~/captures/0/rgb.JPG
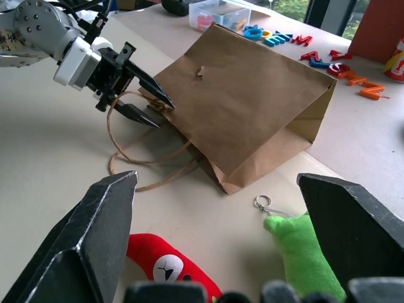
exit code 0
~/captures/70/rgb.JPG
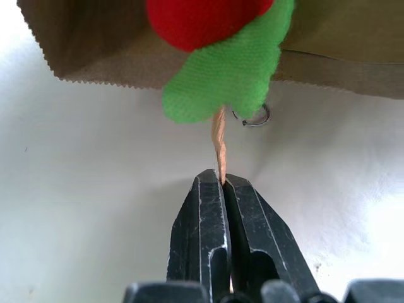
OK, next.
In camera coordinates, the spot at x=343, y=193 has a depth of 10.3 centimetres.
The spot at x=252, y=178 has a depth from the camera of 10.6 centimetres.
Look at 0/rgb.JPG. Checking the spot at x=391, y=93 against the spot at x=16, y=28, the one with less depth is the spot at x=16, y=28.
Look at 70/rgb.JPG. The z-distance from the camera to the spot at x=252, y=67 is 7.1 centimetres.
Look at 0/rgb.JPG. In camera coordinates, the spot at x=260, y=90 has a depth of 30.1 centimetres.
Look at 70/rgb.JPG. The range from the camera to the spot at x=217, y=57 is 7.5 centimetres.
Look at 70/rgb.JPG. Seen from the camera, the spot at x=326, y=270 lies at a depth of 9.8 centimetres.
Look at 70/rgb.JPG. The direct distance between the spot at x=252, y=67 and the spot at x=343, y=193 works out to 6.9 centimetres.
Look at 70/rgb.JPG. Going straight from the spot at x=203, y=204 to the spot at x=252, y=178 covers 4.3 centimetres.
